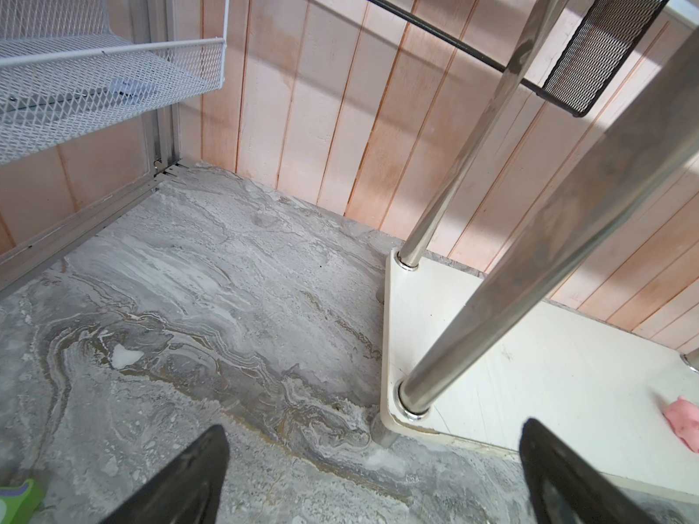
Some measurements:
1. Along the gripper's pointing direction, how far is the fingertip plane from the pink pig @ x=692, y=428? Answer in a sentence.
Along where the gripper points, the separation between its tips and the pink pig @ x=692, y=428 is 131 millimetres.
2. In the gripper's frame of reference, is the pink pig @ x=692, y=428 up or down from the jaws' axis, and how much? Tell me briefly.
Shift 179 millimetres down.
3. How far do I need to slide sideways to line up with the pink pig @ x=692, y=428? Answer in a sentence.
For the fingers to line up with the pink pig @ x=692, y=428, the hand should shift 319 millimetres to the right.
